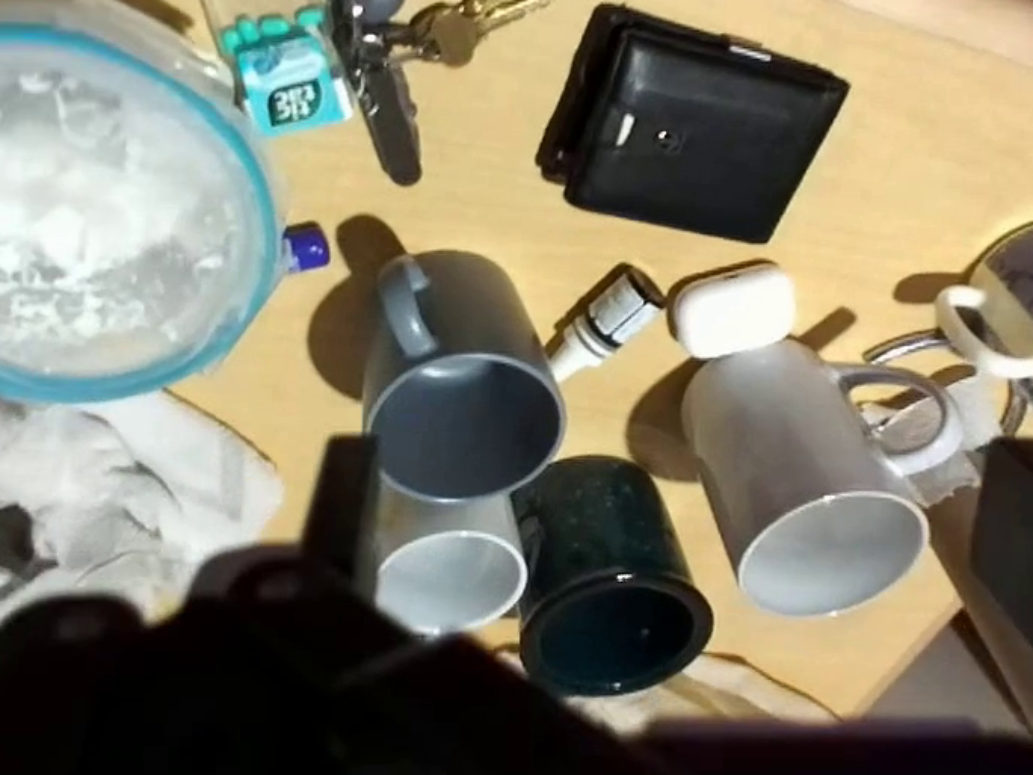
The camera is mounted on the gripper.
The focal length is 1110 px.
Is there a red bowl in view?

no

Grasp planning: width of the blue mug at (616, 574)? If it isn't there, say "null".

Side to side, the width of the blue mug at (616, 574) is about 8.3 cm.

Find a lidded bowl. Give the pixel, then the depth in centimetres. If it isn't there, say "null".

(41, 212), 39.6 cm

